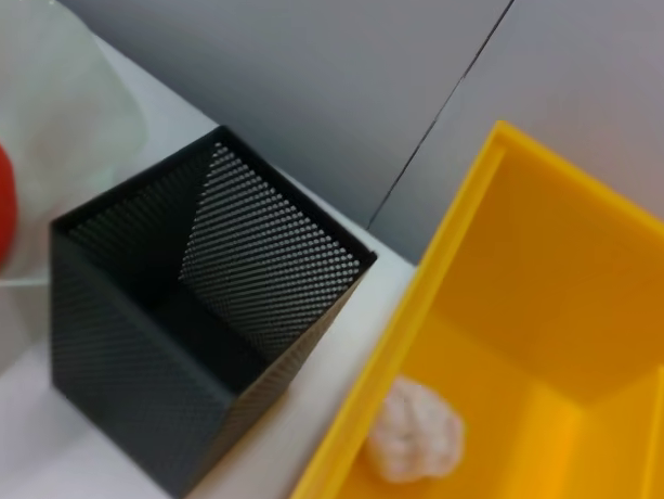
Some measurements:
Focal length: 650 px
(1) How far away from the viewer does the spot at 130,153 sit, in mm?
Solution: 300 mm
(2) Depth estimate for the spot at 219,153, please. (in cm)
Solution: 24.4 cm
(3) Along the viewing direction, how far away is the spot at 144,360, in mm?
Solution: 205 mm
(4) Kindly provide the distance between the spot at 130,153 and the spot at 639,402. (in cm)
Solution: 26.1 cm
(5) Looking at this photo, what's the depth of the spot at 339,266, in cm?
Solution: 24.6 cm
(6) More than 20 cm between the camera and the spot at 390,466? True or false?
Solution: true
